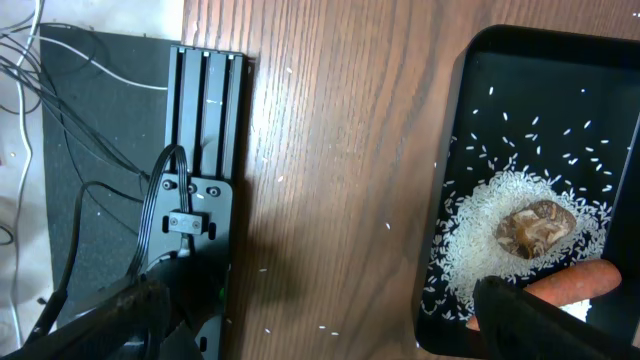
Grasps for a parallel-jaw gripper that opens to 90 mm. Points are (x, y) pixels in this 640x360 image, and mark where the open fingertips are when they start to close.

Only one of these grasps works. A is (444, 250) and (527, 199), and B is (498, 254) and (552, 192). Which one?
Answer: B

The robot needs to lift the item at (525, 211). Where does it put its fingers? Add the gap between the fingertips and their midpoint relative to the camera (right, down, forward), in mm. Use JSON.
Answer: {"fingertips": [[485, 249], [576, 207]], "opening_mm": 87, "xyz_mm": [187, 43, 290]}

